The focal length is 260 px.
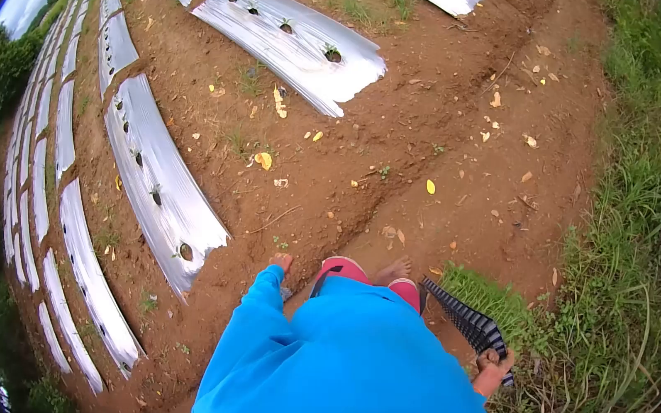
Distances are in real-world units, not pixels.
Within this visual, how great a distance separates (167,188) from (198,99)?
2.461ft

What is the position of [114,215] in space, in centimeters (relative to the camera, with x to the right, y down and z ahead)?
(-187.4, 7.2, 161.5)

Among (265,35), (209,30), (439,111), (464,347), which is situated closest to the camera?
(464,347)

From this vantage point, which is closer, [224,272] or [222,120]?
[224,272]

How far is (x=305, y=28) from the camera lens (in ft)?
4.305

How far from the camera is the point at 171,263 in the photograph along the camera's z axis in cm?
127.7

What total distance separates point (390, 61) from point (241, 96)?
989 millimetres

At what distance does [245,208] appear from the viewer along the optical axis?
1.367 m

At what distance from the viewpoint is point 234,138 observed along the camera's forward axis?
1.467 m

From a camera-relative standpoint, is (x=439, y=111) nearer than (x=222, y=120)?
Yes

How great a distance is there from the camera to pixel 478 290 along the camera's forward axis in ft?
2.117

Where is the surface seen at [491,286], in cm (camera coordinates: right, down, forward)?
(46.7, 23.4, 60.9)

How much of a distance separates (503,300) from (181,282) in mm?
1548

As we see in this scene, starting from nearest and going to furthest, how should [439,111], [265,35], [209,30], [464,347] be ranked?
[464,347] < [439,111] < [265,35] < [209,30]

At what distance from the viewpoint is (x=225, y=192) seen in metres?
1.424

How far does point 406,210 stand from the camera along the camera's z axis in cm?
133.2

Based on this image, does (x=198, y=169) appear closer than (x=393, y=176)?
No

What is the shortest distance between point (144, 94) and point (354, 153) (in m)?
1.781

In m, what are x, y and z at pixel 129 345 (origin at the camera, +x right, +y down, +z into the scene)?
(-1.685, 1.138, 1.377)

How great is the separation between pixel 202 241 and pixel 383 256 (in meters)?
0.994

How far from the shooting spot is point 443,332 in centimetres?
111.7

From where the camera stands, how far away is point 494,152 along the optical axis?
1.282 m

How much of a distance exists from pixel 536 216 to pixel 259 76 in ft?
6.170
